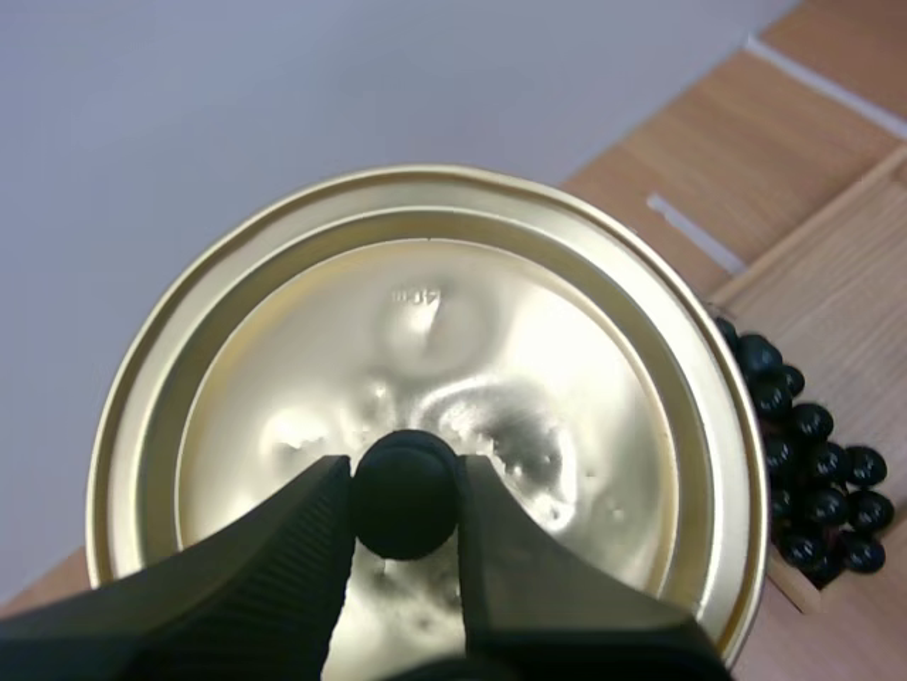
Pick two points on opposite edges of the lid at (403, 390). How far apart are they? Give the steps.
Physical size ≈ 16.8 cm
Edge pixels: (127, 357), (758, 434)
Apparent size = √((758 − 127)² + (434 − 357)²) = 636 px
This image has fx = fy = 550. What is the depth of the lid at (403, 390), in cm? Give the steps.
Depth = focal length × physical size ÷ apparent size = 550 × 16.8 ÷ 636 = 14.5 cm
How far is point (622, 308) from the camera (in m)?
0.15
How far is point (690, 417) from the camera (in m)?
0.14
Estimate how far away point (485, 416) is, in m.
0.15
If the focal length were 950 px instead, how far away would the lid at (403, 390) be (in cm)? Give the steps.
Depth = focal length × physical size ÷ apparent size = 950 × 16.8 ÷ 636 = 25.1 cm
